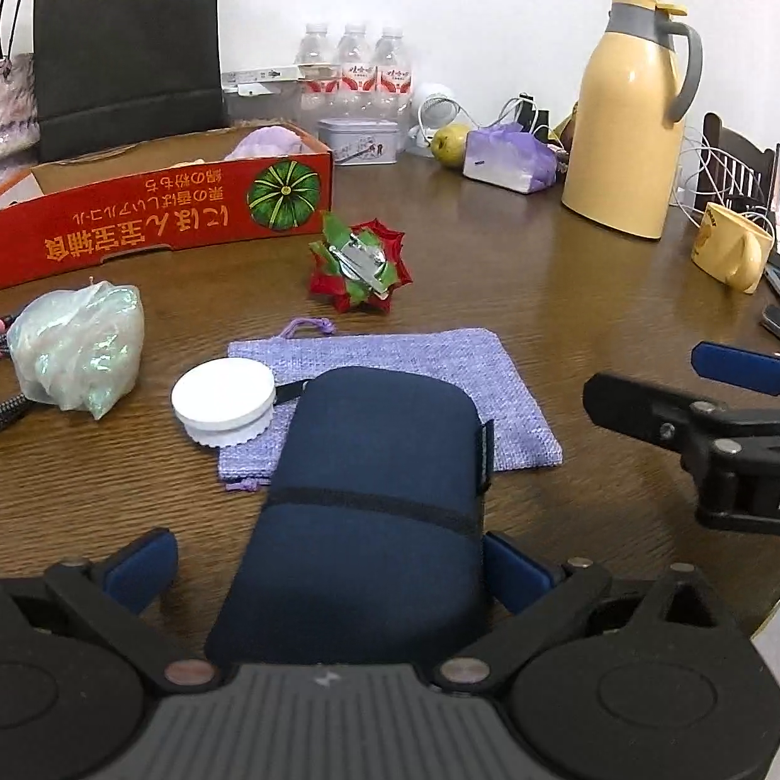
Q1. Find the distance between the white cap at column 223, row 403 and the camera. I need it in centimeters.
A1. 17.8 cm

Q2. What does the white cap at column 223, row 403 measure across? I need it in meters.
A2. 0.040 m

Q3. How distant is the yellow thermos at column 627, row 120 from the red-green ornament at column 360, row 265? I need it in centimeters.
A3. 41.1 cm

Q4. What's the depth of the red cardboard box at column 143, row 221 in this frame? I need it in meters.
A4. 0.325 m

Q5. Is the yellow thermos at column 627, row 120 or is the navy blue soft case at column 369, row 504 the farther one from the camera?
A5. the yellow thermos

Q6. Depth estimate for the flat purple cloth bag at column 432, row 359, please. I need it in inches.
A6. 9.0 in

